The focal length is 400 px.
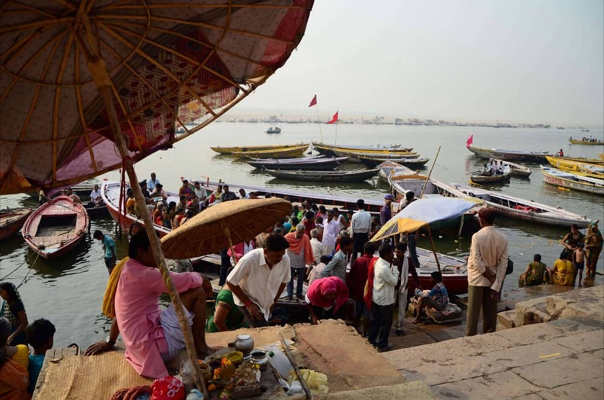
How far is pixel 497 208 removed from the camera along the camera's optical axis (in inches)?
655

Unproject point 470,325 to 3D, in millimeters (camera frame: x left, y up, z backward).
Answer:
(-2183, -1626, -5207)

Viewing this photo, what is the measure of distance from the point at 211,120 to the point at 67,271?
9.88 m

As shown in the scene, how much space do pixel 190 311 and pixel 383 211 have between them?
7372 millimetres

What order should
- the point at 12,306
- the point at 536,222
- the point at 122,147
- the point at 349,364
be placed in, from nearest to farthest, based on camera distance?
the point at 122,147 < the point at 349,364 < the point at 12,306 < the point at 536,222

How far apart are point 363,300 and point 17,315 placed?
4458 millimetres

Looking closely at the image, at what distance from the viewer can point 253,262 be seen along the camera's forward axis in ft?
12.4

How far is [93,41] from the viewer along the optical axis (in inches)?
84.4

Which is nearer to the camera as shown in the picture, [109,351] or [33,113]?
[33,113]

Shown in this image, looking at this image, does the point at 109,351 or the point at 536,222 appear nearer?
the point at 109,351

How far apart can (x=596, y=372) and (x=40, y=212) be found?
14.8m

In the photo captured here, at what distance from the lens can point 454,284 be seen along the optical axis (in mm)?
8289

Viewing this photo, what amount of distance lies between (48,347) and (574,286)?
10.6 metres

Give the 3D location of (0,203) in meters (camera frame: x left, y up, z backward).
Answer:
(14.86, -0.19, -19.81)

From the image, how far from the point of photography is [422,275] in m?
8.14

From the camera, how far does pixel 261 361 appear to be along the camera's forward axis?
102 inches

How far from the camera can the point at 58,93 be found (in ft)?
8.21

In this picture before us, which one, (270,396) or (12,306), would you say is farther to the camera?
(12,306)

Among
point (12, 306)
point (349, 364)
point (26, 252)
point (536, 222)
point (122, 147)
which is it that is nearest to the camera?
point (122, 147)

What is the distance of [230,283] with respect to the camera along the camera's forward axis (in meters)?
3.72

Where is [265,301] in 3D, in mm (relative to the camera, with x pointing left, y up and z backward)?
(354, -985, -3885)

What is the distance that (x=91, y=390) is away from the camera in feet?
8.57

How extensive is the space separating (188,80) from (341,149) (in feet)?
116
